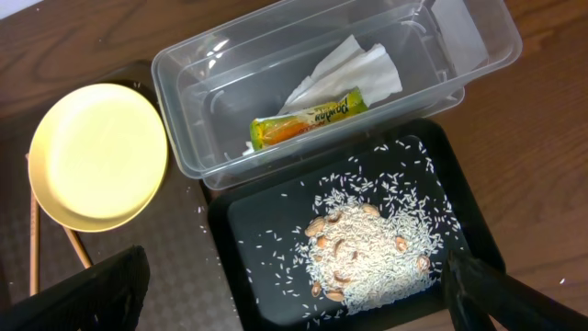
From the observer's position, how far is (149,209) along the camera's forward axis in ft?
1.22

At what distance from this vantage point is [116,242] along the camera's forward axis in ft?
1.22

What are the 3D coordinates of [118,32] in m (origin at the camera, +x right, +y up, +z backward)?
(-0.240, 0.182, -0.409)

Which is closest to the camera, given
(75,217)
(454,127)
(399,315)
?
(399,315)

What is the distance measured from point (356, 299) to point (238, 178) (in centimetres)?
19.2

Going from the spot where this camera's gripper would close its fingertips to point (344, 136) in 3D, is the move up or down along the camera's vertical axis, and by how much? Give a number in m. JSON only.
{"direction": "up", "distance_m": 0.067}

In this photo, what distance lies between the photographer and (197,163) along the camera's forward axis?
296 mm

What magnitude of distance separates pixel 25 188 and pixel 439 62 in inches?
21.86

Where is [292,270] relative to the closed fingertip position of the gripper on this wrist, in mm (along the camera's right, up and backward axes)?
(2, -87, -246)

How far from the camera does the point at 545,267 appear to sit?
319mm

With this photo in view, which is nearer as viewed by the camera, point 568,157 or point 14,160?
point 568,157

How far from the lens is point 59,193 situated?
1.268 ft

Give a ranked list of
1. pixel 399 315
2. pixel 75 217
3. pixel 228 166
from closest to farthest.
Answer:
pixel 228 166 < pixel 399 315 < pixel 75 217

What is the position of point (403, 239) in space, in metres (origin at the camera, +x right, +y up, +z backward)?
(0.126, -0.085, -0.334)

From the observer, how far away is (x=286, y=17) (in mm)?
296

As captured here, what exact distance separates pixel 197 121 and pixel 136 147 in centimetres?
9.5

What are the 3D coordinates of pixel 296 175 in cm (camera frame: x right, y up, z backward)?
(0.6, -1.3, -35.6)

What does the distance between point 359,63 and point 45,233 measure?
1.467 ft

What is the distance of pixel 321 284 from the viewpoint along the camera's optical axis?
0.34 meters

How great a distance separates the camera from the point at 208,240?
0.36 m

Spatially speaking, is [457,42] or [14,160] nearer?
[457,42]

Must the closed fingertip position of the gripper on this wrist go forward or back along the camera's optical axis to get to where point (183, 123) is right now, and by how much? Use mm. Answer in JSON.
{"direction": "forward", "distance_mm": 204}

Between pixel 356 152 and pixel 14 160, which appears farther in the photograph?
pixel 14 160

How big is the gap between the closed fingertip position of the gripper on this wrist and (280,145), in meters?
0.20

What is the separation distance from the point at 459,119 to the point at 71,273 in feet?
1.68

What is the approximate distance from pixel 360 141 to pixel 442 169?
0.319 ft

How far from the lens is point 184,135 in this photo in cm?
29.1
